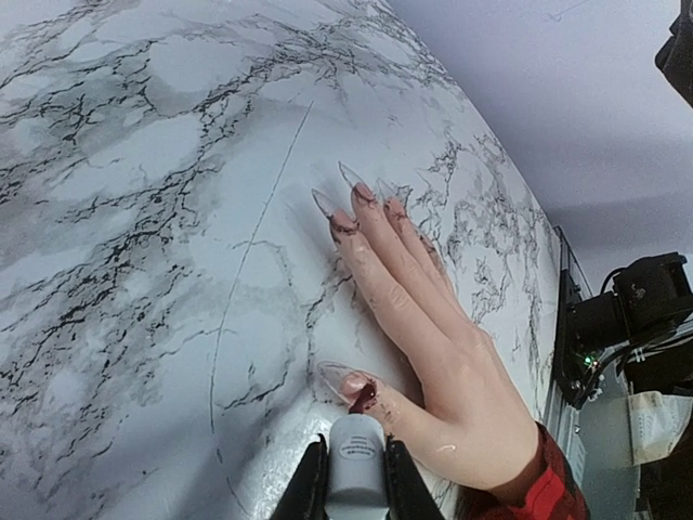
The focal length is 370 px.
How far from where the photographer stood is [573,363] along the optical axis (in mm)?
326

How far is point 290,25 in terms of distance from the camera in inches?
9.07

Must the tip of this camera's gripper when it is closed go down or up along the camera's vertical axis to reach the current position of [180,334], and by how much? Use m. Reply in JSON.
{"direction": "up", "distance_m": 0.031}

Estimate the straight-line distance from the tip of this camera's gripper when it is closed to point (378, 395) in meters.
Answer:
0.038

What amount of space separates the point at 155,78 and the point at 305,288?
0.398 ft

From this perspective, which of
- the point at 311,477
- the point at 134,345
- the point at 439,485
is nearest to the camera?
the point at 311,477

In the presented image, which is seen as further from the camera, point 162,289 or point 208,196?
point 208,196

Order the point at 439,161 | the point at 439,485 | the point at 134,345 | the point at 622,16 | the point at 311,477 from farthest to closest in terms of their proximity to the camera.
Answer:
the point at 622,16 > the point at 439,161 > the point at 439,485 > the point at 134,345 > the point at 311,477

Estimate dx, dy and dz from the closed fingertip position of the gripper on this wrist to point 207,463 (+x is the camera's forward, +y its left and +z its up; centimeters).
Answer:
(0.6, 4.8, -1.0)

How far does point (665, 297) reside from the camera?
27.2 cm

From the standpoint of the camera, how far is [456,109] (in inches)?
15.23

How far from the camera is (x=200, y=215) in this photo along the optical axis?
132 millimetres

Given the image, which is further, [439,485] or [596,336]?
[596,336]

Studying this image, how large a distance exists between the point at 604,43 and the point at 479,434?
0.530 meters

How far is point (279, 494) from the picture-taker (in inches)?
4.32

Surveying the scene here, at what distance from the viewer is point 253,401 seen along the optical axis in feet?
0.390

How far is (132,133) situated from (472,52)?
1.647 feet

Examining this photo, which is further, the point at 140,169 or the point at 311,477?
the point at 140,169

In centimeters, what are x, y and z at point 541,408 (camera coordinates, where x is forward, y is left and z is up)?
(26.2, -15.7, -11.8)

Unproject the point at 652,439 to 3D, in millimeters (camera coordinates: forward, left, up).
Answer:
(473, -560, -322)

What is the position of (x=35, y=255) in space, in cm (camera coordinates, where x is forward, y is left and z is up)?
(8.5, 10.0, 0.4)

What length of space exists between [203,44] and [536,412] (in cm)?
34.2

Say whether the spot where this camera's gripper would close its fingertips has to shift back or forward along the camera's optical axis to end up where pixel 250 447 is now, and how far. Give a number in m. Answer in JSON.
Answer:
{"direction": "forward", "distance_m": 0.018}

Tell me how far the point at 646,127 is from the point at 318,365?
1.863ft

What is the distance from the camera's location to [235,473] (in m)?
0.104

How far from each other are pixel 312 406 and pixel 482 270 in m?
0.184

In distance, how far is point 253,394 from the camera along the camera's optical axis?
0.120 metres
